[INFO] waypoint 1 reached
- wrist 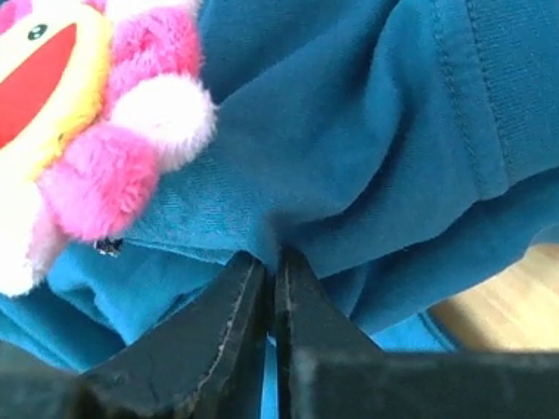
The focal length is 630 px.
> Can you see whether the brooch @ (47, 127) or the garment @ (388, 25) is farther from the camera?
the garment
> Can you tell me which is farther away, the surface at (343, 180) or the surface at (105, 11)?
the surface at (343, 180)
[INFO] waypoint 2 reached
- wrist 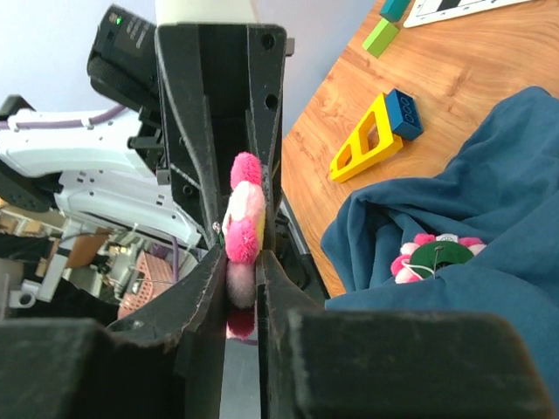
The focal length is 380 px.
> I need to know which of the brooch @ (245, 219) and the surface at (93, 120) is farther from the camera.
the surface at (93, 120)
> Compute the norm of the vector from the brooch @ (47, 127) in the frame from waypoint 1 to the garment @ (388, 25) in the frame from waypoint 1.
80mm
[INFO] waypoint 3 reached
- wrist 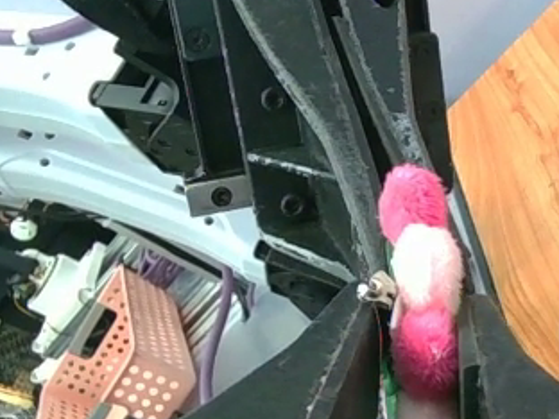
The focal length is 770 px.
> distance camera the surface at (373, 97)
176mm
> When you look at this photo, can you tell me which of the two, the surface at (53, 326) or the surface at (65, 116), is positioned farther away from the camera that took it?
the surface at (53, 326)
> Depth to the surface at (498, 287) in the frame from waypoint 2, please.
213mm
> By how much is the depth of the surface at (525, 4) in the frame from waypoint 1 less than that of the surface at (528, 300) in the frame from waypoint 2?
68mm
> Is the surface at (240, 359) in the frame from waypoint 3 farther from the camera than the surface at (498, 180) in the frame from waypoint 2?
yes
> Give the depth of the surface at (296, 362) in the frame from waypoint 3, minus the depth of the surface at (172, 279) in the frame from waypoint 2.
-866mm
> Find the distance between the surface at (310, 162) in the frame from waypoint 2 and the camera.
655mm
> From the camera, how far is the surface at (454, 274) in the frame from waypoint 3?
123mm
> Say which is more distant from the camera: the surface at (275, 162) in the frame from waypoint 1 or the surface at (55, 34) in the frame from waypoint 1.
the surface at (275, 162) in the frame from waypoint 1
